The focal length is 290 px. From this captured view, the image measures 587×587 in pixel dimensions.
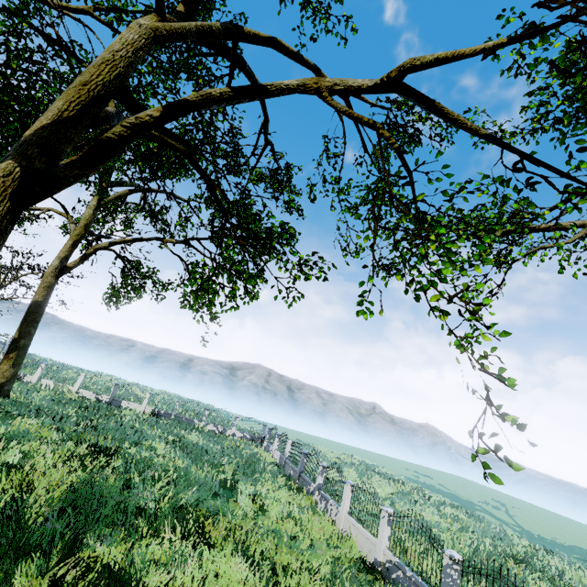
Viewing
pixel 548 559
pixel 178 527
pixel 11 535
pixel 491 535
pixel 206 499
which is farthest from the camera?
pixel 491 535

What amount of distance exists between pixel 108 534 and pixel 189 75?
17392mm

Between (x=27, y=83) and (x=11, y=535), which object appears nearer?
(x=11, y=535)

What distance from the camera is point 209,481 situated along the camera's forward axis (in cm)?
1513

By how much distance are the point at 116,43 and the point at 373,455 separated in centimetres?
7294

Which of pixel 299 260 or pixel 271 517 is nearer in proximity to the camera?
pixel 299 260

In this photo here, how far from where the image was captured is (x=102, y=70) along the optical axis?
645cm

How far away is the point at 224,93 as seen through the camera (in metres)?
6.30

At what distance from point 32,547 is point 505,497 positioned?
78401 millimetres

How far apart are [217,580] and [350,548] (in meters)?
7.08

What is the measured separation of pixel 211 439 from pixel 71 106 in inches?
951

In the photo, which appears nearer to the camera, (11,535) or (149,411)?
(11,535)

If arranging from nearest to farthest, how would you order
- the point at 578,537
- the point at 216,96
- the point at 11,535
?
1. the point at 216,96
2. the point at 11,535
3. the point at 578,537

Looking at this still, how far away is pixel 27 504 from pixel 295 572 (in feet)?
27.5

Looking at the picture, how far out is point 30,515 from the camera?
25.8 ft

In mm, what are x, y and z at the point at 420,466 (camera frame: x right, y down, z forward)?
(30865, 42008, 71312)

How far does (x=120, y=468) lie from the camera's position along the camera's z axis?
525 inches

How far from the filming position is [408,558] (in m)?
13.1

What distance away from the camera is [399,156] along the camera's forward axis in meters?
5.71

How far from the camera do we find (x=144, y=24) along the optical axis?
24.0 feet

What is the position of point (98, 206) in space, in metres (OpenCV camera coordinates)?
(-16.02, -7.12, 24.12)

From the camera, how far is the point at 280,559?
10406 mm

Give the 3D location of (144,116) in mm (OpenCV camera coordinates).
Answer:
(-3198, -3788, 6297)
